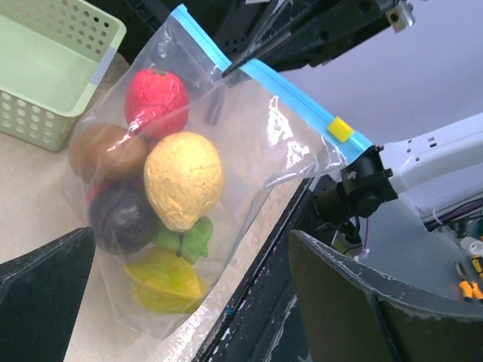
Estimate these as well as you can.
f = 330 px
The blue strip near (318, 118) doesn't move. Which way, right or left, does the yellow fruit near (183, 165) need to travel in the image to reach it?
right
Considering only width, is the yellow fruit near (183, 165) narrow enough to pass between fingers opened to 20 centimeters? Reply YES or NO.
YES
